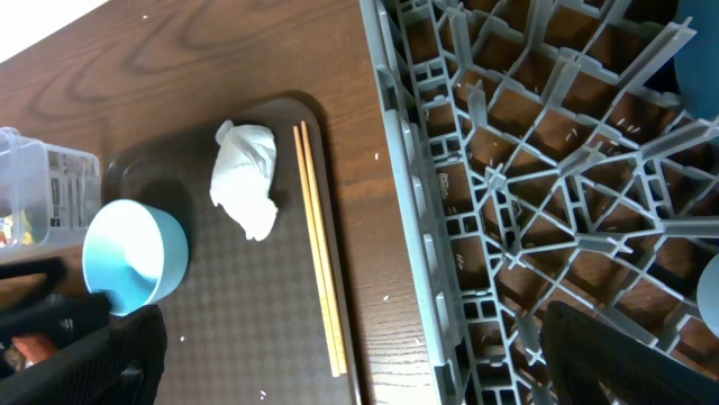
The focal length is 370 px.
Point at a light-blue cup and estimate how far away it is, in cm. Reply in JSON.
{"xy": [136, 254], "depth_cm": 42.6}
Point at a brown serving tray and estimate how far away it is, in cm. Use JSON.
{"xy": [226, 302], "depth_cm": 38.3}
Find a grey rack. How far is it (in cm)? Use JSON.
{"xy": [420, 84], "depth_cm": 30.9}
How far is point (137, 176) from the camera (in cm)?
44.2
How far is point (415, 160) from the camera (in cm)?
24.9
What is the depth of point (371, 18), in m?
0.242
